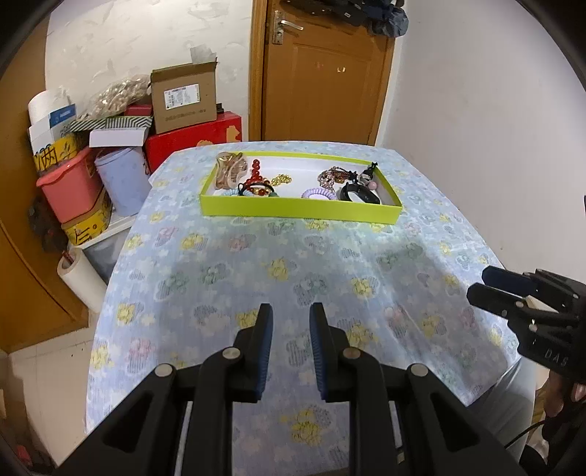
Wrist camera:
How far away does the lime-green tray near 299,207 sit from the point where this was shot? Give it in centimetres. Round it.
It's 28 cm away.
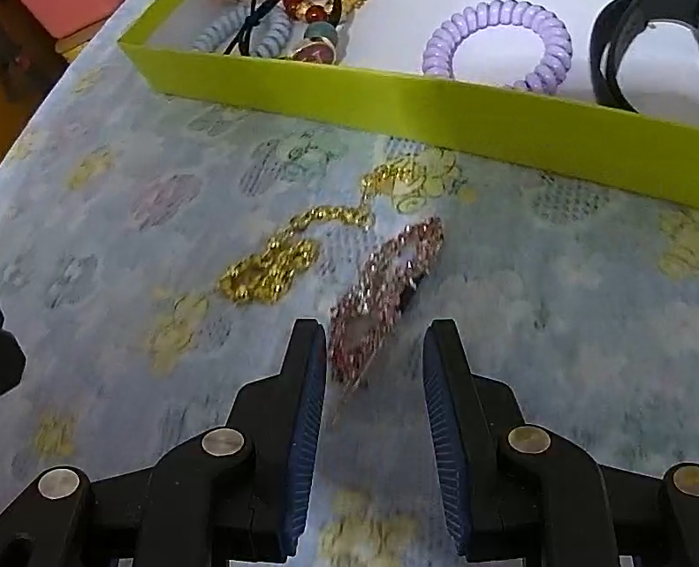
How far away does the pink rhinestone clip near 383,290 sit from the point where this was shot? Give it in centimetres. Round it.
It's 14 cm away.
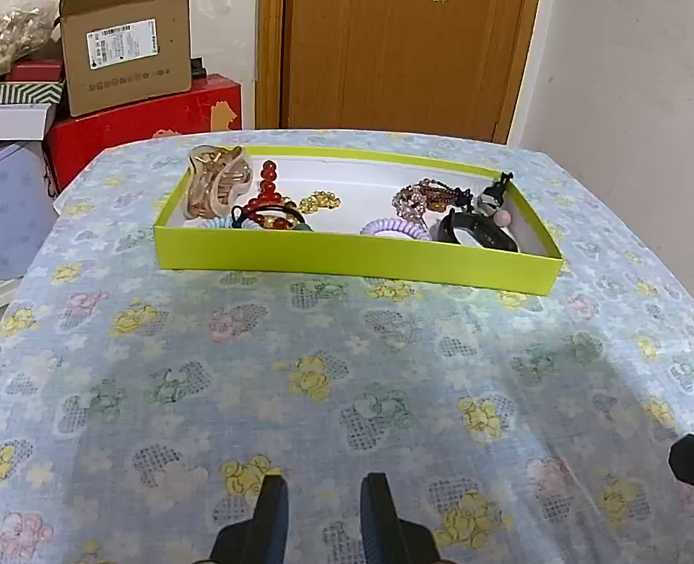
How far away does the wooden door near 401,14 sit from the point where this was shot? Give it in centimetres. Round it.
It's 103 cm away.
